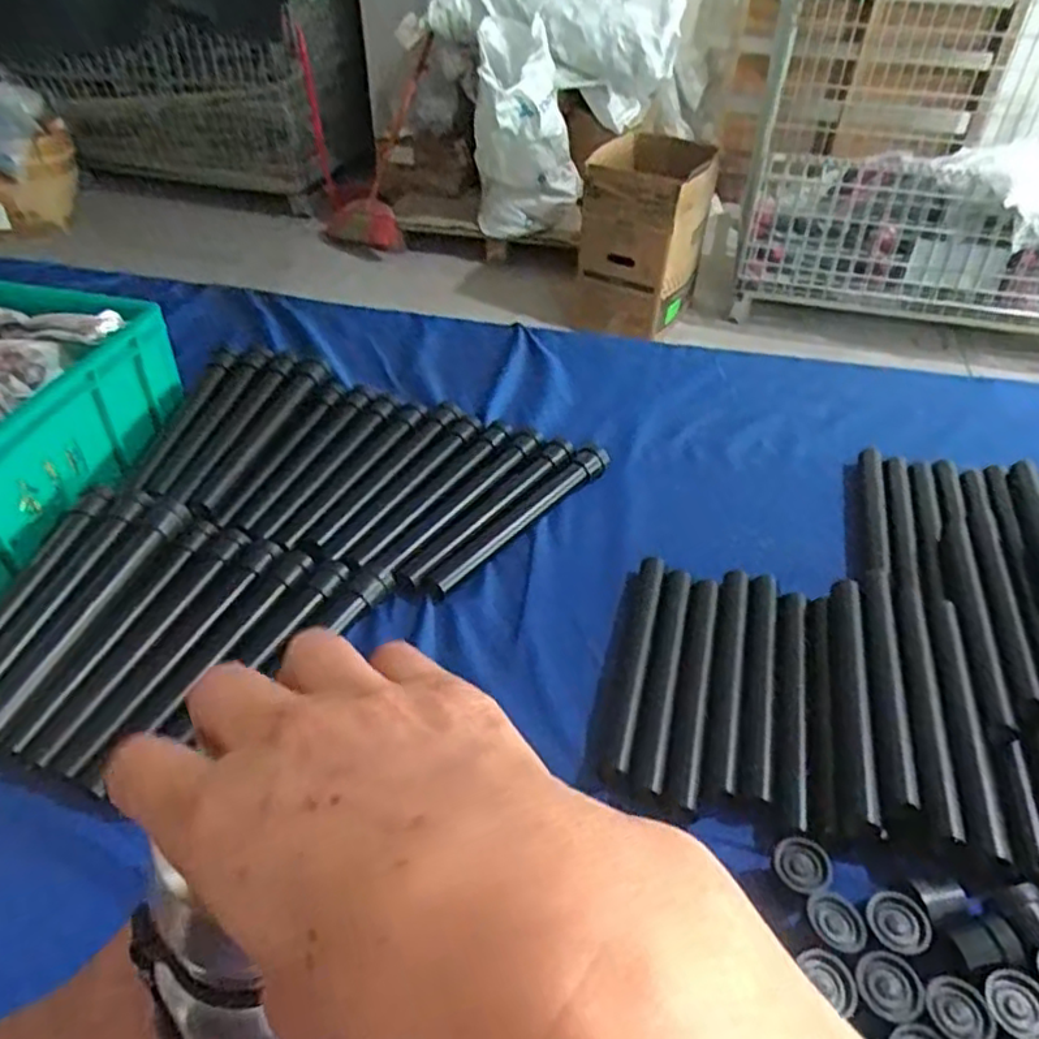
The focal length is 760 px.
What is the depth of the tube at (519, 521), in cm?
74.9
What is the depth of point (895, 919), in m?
0.460
